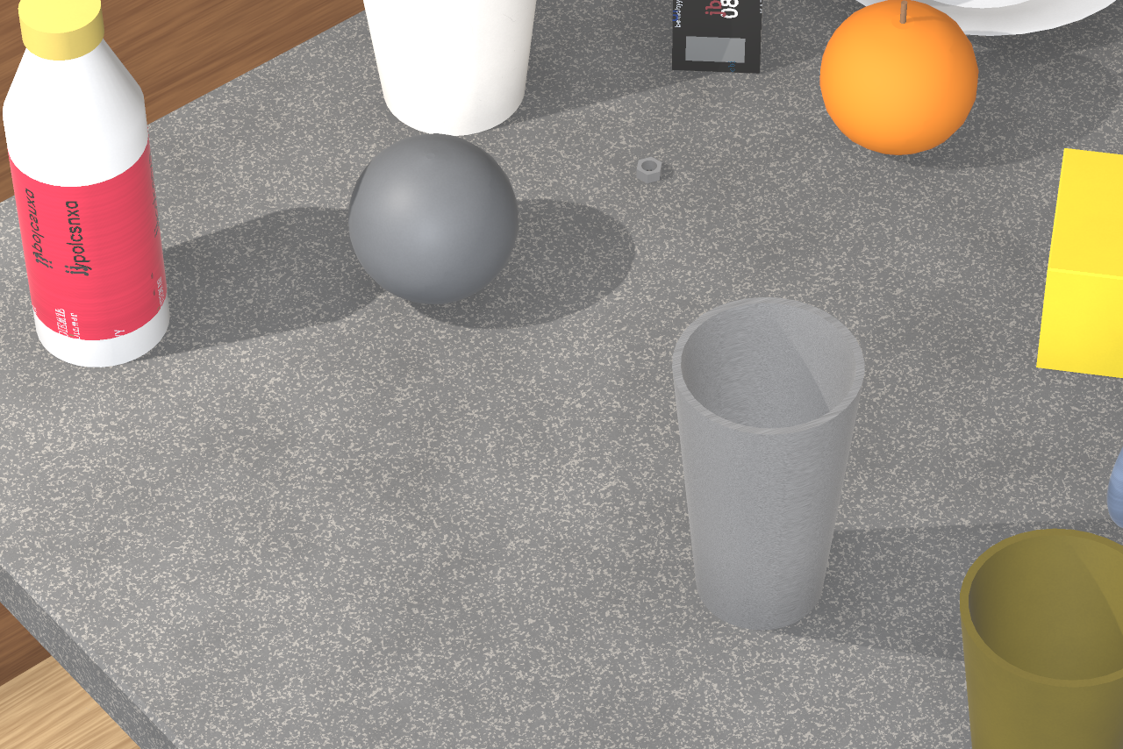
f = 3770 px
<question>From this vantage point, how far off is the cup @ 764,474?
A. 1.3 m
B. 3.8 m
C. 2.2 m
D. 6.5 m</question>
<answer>A</answer>
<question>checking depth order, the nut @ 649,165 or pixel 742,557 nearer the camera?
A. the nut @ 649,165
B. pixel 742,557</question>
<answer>B</answer>
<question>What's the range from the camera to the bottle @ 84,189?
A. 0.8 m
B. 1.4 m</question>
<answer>B</answer>
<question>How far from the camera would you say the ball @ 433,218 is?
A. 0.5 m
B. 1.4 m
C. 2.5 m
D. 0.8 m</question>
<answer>B</answer>
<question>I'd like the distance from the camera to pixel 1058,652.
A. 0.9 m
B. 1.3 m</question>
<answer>B</answer>
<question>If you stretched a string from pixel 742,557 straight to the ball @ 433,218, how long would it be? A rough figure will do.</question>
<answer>0.2 m</answer>
